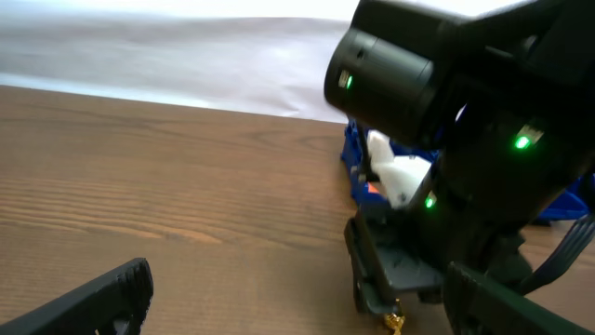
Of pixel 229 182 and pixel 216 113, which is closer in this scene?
pixel 229 182

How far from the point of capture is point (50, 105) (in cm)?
51.9

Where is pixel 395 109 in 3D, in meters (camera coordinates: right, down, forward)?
(0.050, -0.028, 0.145)

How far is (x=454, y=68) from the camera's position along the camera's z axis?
0.436 ft

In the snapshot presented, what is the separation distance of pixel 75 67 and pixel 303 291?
58.5 cm

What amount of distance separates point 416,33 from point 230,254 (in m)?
0.25

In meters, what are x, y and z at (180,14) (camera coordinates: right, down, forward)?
(-0.192, -0.265, 0.515)

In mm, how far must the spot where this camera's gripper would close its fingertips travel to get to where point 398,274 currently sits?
97

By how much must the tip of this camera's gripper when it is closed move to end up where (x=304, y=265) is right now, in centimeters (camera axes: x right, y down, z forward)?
(1.2, 6.3, 20.8)

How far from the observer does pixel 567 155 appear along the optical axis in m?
0.12

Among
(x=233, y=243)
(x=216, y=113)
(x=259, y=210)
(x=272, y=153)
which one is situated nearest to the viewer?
(x=233, y=243)

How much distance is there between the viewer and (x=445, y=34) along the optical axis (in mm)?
129

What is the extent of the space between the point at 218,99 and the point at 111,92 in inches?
8.24

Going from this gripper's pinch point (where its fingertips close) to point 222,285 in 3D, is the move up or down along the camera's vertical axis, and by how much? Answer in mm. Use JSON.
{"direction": "down", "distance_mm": 71}

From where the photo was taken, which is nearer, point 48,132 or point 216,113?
point 48,132

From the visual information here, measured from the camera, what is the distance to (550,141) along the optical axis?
0.391 feet

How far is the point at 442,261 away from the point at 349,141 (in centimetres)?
29.4

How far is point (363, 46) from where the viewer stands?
148mm

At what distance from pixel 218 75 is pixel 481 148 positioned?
0.52m

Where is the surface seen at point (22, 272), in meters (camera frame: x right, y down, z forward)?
(-0.234, 0.090, 0.259)

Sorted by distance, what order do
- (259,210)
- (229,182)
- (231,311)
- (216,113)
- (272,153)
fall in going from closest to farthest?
(231,311) → (259,210) → (229,182) → (272,153) → (216,113)

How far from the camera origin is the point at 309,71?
0.56 metres

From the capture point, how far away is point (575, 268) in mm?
349

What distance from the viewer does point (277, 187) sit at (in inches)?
16.05

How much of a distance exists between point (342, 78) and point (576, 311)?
13.79 inches

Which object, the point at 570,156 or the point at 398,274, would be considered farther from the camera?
the point at 398,274

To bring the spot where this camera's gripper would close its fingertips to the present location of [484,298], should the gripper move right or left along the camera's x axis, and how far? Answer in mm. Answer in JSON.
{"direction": "right", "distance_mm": 50}
